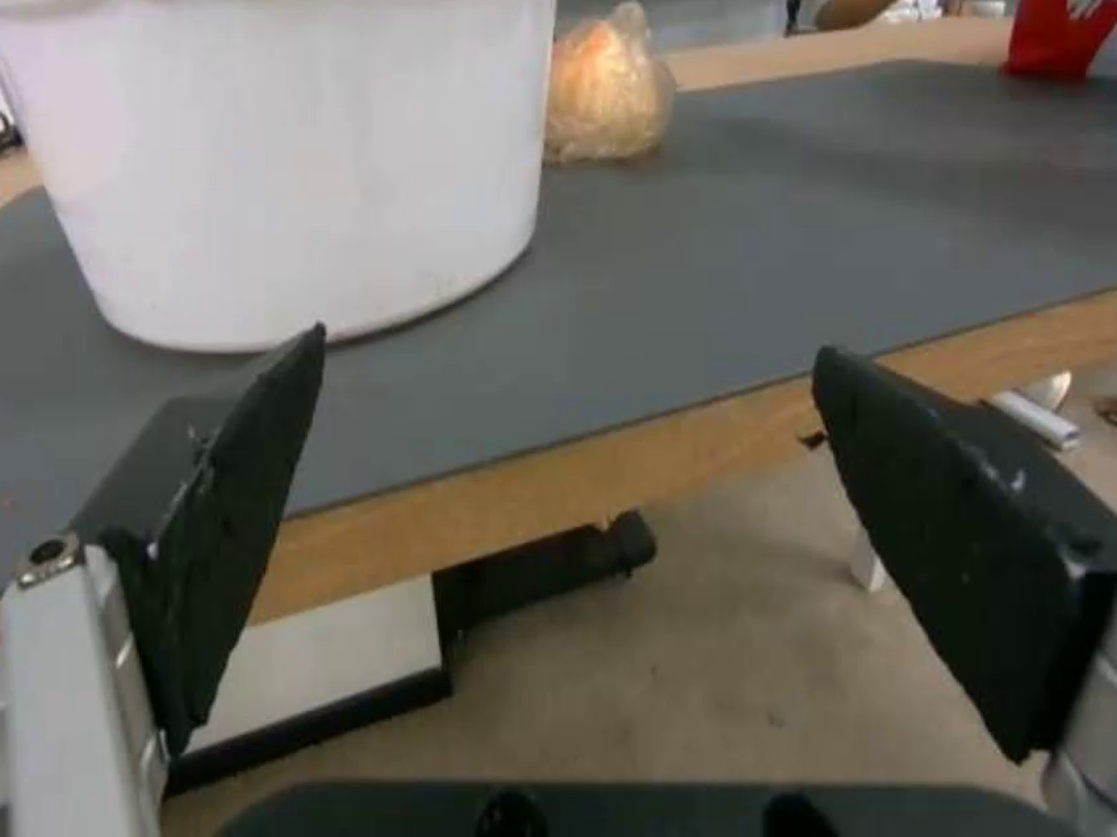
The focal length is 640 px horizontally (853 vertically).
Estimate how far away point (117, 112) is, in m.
0.207
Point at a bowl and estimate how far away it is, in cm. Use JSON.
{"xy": [280, 141], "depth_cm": 21.1}
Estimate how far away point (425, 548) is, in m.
0.214
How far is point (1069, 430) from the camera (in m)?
1.478
